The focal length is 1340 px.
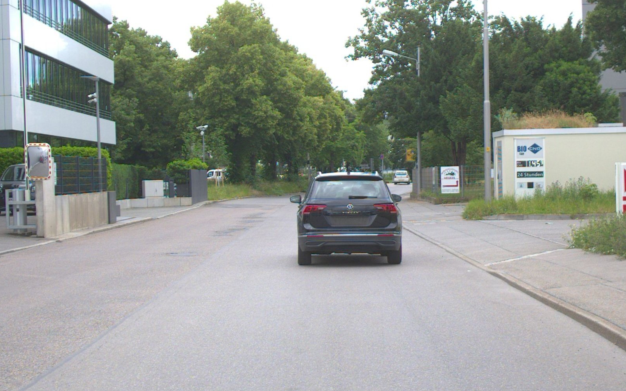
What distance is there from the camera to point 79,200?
123 feet

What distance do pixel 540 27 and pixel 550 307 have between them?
2035 inches

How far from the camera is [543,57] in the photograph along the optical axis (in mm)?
63977

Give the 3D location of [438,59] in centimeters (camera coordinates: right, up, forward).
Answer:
(693, 748, 7427)

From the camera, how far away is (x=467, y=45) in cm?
7284

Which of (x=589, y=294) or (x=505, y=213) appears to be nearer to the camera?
(x=589, y=294)

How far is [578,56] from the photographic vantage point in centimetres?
6367

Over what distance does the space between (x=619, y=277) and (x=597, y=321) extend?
479cm

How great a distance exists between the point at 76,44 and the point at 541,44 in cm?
2235

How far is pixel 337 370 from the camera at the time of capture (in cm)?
1051

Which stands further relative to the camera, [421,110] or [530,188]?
[421,110]

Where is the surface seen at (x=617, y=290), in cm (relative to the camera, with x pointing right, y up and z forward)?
(359, -111, 1576)

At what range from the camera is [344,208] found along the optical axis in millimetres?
22037

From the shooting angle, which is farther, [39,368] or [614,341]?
[614,341]

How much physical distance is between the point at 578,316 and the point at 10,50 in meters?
42.7

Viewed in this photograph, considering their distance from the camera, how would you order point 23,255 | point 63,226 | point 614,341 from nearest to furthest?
point 614,341 → point 23,255 → point 63,226

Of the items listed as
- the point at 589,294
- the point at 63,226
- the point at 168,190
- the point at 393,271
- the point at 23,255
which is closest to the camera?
the point at 589,294

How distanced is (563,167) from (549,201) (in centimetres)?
484

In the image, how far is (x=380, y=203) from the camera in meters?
22.1

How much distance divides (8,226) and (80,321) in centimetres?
2208

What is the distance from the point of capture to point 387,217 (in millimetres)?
22101

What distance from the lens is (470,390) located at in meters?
9.56

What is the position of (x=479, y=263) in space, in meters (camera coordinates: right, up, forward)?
(2.88, -1.17, 23.21)
